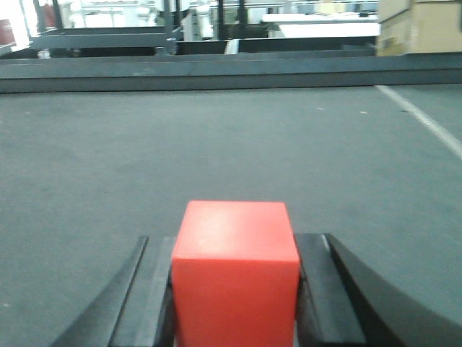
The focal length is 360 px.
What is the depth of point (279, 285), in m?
0.093
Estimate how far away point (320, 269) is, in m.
0.093
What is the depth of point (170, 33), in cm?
160.5
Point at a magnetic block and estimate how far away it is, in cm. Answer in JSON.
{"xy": [235, 289], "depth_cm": 9.5}
